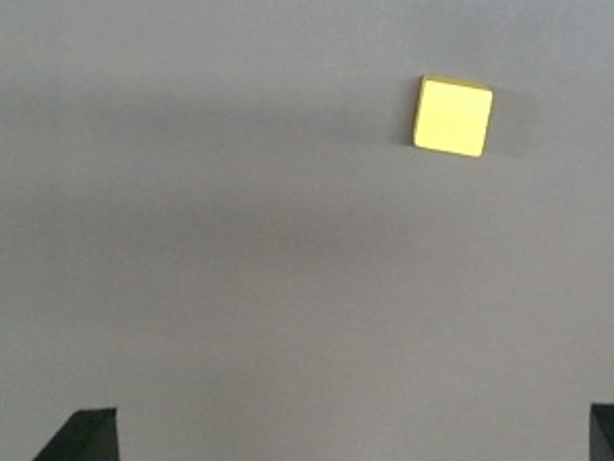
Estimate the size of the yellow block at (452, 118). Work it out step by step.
Actual size ≈ 5.3 cm
Opposite edges: (446, 152), (459, 81)
Size in the image = √((459 − 446)² + (152 − 81)²) = 72 px
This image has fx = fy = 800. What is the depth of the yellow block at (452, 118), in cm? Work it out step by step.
Depth = focal length × actual size / size in the image = 800 × 5.3 / 72 = 58.9 cm
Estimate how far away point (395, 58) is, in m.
0.619
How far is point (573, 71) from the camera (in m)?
0.619
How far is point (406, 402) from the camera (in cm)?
66.6
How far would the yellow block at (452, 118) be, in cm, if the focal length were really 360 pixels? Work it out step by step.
Depth = focal length × actual size / size in the image = 360 × 5.3 / 72 = 26.5 cm
